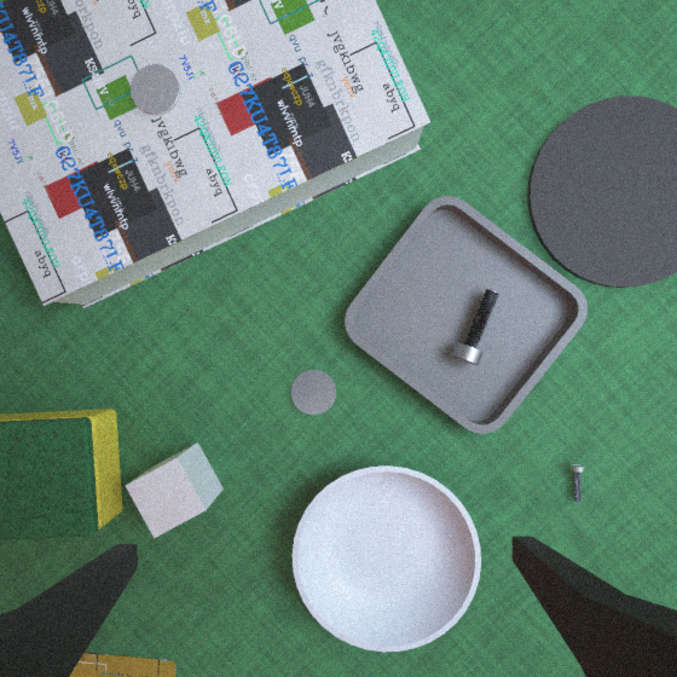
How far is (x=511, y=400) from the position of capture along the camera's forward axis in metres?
0.24

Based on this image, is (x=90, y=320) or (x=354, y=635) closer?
(x=354, y=635)

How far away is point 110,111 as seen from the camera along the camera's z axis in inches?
8.71

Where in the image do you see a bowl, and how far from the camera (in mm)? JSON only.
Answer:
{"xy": [386, 559], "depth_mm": 253}

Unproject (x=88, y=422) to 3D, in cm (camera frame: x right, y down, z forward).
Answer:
(-12.9, 4.3, 23.1)

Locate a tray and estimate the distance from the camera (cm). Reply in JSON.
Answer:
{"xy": [445, 304], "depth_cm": 24.9}

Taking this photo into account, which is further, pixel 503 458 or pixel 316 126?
pixel 503 458

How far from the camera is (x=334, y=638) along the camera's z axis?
0.26 metres

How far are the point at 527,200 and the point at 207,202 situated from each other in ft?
0.56

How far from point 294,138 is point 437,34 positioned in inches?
4.26

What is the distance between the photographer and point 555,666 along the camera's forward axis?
255 mm

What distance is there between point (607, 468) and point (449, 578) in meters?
0.11

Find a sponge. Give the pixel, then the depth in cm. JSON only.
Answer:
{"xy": [58, 473], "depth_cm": 22.9}

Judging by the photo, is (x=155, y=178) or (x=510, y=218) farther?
(x=510, y=218)

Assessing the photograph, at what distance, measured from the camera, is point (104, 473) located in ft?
0.80

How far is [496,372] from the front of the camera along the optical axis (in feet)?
0.82

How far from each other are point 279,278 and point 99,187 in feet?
0.33

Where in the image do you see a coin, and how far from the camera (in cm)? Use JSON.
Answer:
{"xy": [313, 392], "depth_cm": 25.4}

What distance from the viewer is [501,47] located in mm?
248

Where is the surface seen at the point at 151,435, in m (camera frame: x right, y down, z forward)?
(-0.108, 0.056, 0.259)

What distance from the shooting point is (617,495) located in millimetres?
252

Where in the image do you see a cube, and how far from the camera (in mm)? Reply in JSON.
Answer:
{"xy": [175, 490], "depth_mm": 228}

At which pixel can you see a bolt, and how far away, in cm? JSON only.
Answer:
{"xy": [476, 330], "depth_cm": 23.9}
